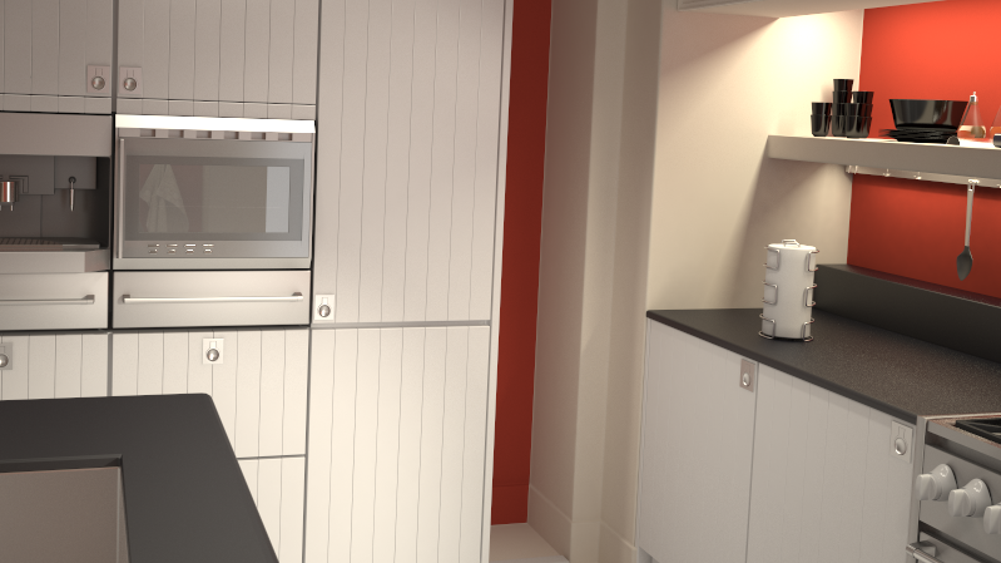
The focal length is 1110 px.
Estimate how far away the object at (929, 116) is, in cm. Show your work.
Endpoints: (891, 112), (963, 114)
Actual size ~ 23.0 cm
Size in the image = sqrt((963 - 891)**2 + (114 - 112)**2) = 72 px
Depth = focal length * actual size / size in the image = 1110 * 23.0 / 72 = 354.6 cm
